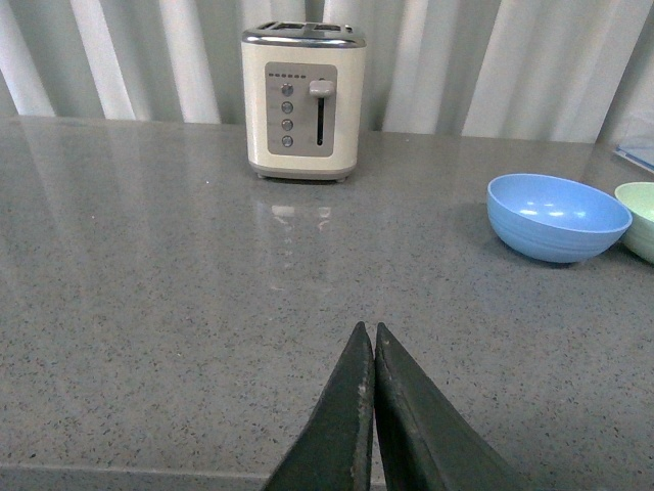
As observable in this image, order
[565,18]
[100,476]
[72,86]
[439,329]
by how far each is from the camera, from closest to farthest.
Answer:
[100,476], [439,329], [565,18], [72,86]

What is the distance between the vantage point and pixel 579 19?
0.69 metres

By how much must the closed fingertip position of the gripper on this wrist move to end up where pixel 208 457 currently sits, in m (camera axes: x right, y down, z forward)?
(-0.075, 0.094, 0.125)

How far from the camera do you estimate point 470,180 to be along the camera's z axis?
0.61m

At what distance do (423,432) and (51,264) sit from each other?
42.3 cm

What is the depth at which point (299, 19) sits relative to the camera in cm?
68.7

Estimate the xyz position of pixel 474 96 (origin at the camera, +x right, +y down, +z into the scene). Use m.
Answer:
(0.276, -0.289, 0.756)

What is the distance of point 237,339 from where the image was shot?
306 millimetres

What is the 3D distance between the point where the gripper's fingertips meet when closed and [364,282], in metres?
0.27

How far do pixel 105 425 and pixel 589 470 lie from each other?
281 mm

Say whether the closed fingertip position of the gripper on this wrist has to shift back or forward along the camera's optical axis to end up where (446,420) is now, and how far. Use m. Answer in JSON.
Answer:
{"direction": "back", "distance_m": 0.034}

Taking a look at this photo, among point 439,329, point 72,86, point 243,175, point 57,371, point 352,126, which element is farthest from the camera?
point 72,86

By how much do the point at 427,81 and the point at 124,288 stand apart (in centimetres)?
62.9

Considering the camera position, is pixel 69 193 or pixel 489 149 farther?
pixel 489 149

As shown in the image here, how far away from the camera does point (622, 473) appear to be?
0.744 feet

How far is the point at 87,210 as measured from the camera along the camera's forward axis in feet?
1.58

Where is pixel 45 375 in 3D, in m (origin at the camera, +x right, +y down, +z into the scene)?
(-0.189, 0.083, 0.271)

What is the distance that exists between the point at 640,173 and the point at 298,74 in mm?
597

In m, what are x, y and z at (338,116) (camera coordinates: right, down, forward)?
(0.015, -0.165, 0.497)

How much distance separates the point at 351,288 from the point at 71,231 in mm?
312

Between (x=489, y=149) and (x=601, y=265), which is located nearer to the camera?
(x=601, y=265)

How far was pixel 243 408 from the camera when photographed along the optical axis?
0.834 ft

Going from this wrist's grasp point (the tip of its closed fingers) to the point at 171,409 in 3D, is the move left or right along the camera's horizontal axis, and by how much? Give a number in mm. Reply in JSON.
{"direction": "left", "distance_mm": 106}

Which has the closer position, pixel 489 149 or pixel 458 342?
pixel 458 342

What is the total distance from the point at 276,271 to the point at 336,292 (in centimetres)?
6.4

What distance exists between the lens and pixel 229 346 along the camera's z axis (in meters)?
0.30

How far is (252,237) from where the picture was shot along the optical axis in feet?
1.44
